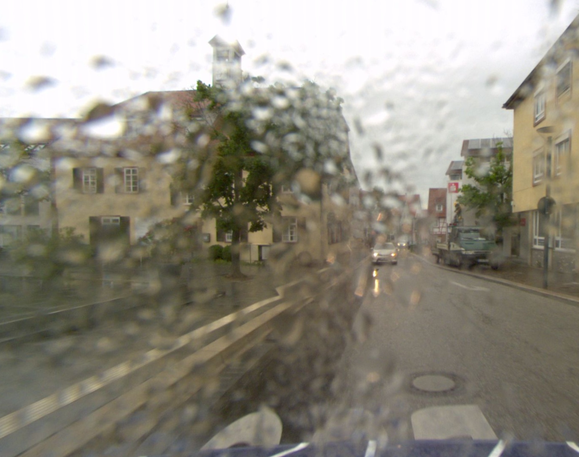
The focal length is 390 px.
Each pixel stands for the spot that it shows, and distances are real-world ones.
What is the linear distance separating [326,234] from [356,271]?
10.4ft

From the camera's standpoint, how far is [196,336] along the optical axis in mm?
6949

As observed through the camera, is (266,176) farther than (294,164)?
Yes

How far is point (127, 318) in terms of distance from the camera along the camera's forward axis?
841cm

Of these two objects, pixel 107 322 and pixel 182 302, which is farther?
pixel 182 302

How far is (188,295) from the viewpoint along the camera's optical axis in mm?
10730

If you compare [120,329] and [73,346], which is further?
[120,329]

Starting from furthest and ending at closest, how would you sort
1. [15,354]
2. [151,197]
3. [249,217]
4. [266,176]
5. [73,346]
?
[151,197] > [249,217] > [266,176] > [73,346] > [15,354]

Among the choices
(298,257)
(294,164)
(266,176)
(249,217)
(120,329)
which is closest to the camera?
(120,329)

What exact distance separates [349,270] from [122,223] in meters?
14.4

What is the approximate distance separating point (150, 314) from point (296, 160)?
6085mm

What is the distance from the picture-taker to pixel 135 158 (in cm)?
2690

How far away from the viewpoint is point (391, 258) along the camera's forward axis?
25445 millimetres

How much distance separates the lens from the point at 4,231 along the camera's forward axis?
5244cm

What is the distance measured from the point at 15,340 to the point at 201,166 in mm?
10006

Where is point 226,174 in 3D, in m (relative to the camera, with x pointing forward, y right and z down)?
(13.03, -1.82, -1.68)

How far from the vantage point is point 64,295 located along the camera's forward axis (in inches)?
505

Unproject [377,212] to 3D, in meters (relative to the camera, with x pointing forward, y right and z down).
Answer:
(70.30, 16.69, -2.99)

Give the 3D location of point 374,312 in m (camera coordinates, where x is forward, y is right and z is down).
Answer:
(8.85, 2.05, 2.00)

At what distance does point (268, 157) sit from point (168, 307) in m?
6.00

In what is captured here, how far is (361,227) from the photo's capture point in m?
77.7

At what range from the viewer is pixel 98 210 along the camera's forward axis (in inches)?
1063

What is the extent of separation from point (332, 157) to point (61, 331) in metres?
9.11
